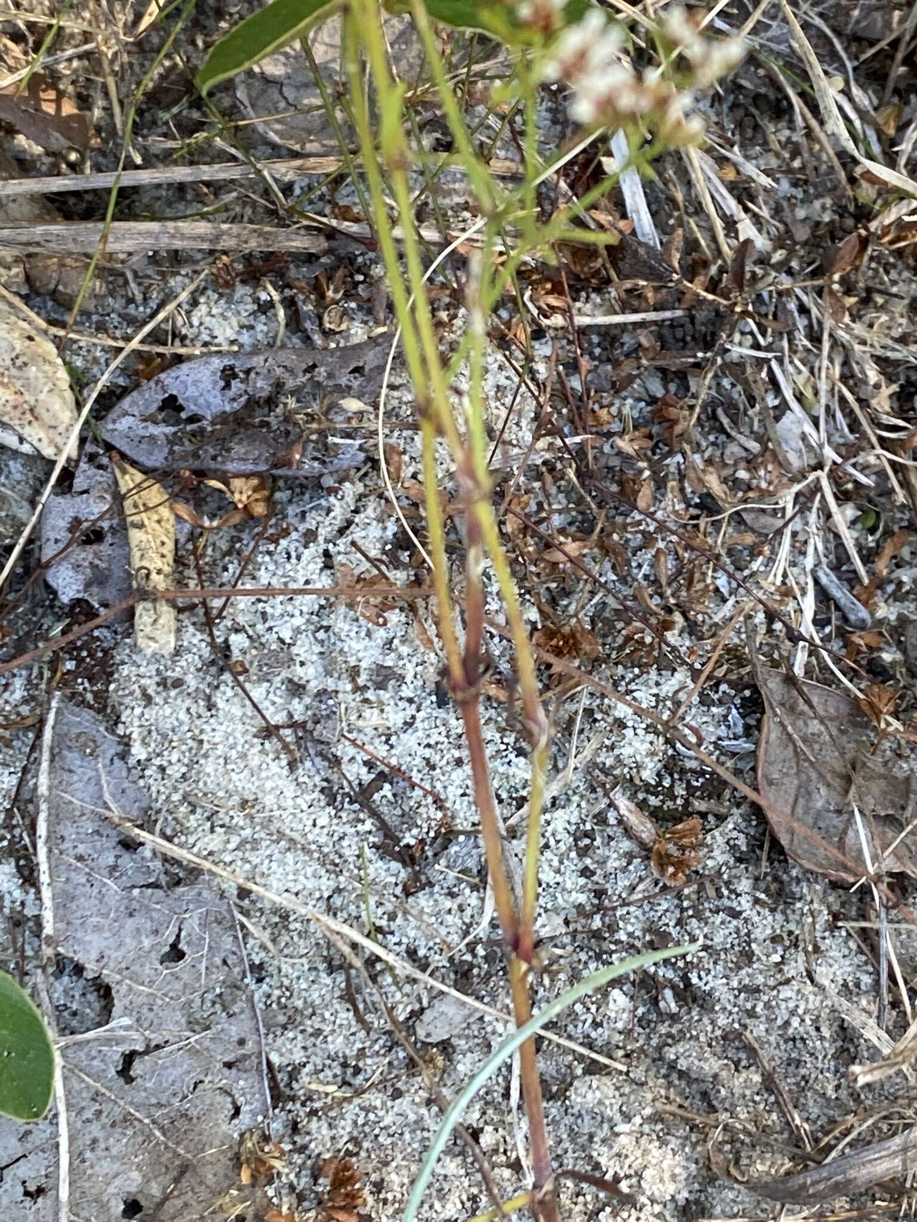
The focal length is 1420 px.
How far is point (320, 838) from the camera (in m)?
0.253
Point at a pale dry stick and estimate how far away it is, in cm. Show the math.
Position in the image: (341, 931)
Edge pixels: (107, 814), (624, 1071)
Size in the image = sqrt((624 - 107)^2 + (1071 - 814)^2) = 577 px
Real size ≈ 10.1 cm
Distance from the camera = focal length * real size / size in the image = 1420 * 10.1 / 577 = 24.9 cm
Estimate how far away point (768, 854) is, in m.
0.259
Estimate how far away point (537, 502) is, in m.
0.264
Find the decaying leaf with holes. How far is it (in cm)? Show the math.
Position in the image: (248, 411)
Edge pixels: (104, 438), (400, 367)
Size in the image = sqrt((400 - 104)^2 + (438 - 367)^2) = 304 px
Real size ≈ 5.5 cm
Distance from the camera = focal length * real size / size in the image = 1420 * 5.5 / 304 = 25.7 cm
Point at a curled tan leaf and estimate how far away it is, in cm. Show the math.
Position in the image: (148, 555)
Edge pixels: (134, 467), (160, 653)
Size in the image = sqrt((160 - 134)^2 + (653 - 467)^2) = 188 px
Real size ≈ 3.4 cm
Distance from the camera = focal length * real size / size in the image = 1420 * 3.4 / 188 = 25.7 cm
